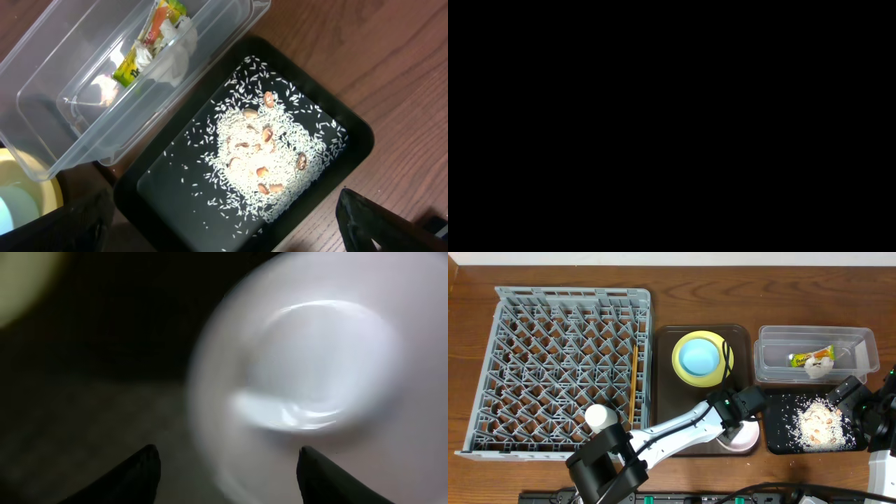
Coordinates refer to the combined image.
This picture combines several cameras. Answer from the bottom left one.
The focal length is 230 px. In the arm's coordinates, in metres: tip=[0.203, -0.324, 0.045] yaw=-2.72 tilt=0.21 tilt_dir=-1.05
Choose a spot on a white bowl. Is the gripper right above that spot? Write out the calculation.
White bowl: at (316, 392)
Where the gripper would land: (226, 412)
Gap right in the picture: about 0.055 m
Gap up in the picture: about 0.015 m
Picture right, in the arm's axes = (cos(yaw), sin(yaw)) = (cos(-2.72), sin(-2.72)) = (-0.912, -0.409)
Picture up, in the arm's axes = (-sin(yaw), cos(yaw)) = (0.409, -0.912)
Move = gap right * picture right + gap up * picture up = 0.055 * (-0.912, -0.409) + 0.015 * (0.409, -0.912) = (-0.044, -0.036) m
Target = tip + move = (0.203, -0.324) + (-0.044, -0.036) = (0.159, -0.360) m
Length of the move = sqrt((-0.044)^2 + (-0.036)^2) = 0.057 m
Lined up (within 0.02 m)? 0.057 >= 0.02, so no
